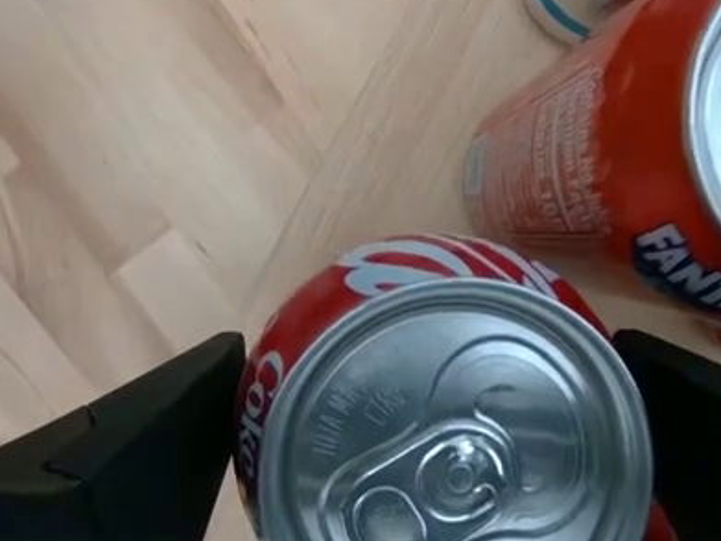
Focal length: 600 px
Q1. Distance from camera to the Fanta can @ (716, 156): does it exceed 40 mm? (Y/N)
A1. Y

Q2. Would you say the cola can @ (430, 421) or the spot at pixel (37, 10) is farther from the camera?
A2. The spot at pixel (37, 10)

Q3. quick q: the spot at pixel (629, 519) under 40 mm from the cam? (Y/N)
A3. N

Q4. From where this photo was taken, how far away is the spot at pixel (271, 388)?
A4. Around 83 mm

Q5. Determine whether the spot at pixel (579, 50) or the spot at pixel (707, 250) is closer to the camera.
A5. The spot at pixel (707, 250)

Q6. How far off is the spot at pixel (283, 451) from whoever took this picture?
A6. Around 79 mm

